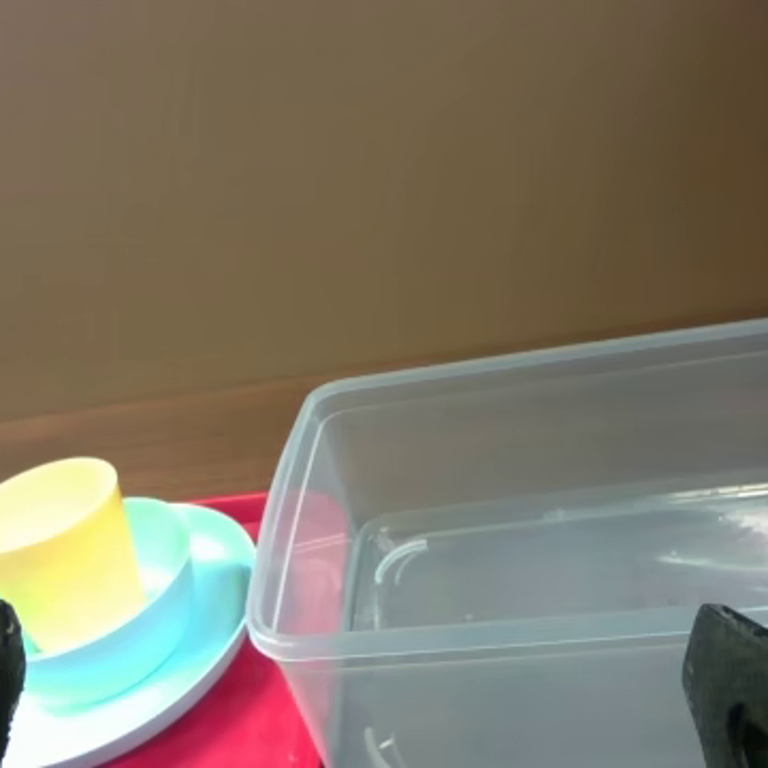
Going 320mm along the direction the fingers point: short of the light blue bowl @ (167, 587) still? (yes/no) no
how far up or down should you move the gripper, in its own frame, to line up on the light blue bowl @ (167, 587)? down: 150mm
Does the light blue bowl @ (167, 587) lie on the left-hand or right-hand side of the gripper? left
